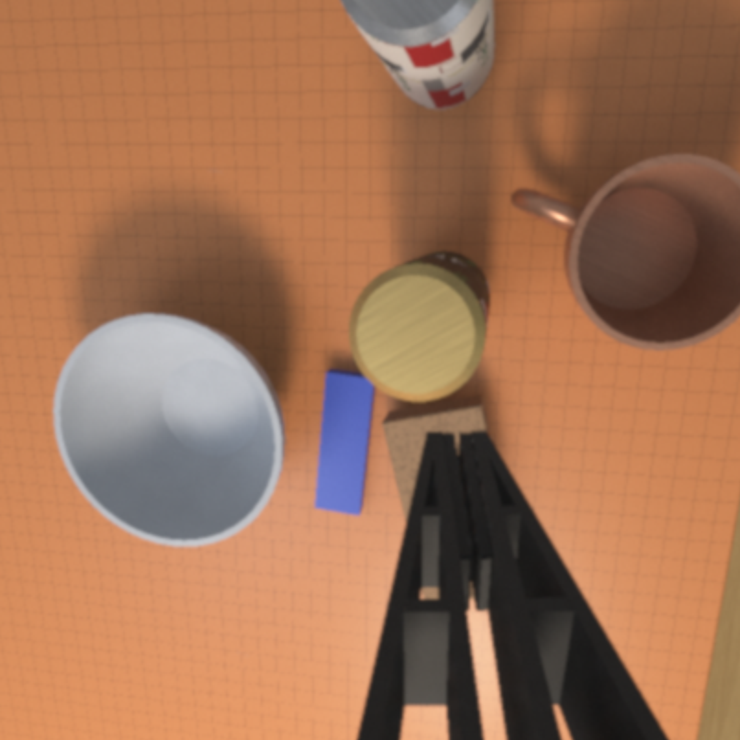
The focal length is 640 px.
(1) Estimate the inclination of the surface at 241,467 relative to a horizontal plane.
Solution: about 52°
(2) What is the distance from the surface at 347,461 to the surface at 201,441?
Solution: about 10.0 cm
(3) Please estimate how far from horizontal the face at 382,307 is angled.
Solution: about 0°
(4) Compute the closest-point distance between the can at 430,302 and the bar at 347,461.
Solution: about 3.4 cm
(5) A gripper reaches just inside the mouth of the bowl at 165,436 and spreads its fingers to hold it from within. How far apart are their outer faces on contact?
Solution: about 12.7 cm
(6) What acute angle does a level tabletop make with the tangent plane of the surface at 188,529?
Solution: about 76°
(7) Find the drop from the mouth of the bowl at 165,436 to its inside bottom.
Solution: about 5.8 cm
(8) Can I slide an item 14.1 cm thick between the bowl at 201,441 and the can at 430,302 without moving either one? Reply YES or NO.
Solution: NO
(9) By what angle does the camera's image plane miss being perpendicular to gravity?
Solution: about 17°
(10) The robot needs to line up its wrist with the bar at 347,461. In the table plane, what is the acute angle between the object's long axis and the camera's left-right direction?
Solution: about 84°
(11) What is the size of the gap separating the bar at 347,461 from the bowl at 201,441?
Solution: about 2.6 cm
